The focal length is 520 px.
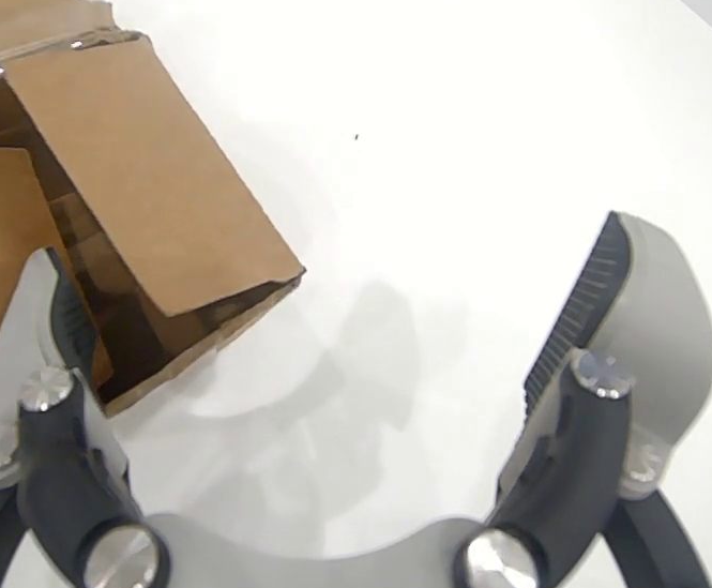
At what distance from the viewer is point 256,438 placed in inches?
7.45

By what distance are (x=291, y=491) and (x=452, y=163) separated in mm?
159

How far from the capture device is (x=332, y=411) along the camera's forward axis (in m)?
0.201

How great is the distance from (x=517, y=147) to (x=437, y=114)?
45 mm

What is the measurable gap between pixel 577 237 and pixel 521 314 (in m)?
0.055

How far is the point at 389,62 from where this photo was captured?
248mm

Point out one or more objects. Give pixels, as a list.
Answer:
- carton (118, 183)

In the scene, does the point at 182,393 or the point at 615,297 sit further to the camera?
the point at 182,393

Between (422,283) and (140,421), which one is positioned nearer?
(140,421)

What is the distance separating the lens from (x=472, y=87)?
0.262m

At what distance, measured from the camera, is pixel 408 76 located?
250 mm

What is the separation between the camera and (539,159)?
0.265m

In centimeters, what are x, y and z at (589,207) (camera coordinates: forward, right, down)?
(26.9, 12.0, -4.5)

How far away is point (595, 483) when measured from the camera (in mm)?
76

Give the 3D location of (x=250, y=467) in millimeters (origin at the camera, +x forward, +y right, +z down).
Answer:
(186, -36, 60)

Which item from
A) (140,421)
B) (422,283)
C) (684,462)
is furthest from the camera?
(684,462)

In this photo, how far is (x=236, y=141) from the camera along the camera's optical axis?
211mm

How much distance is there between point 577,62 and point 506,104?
64 mm
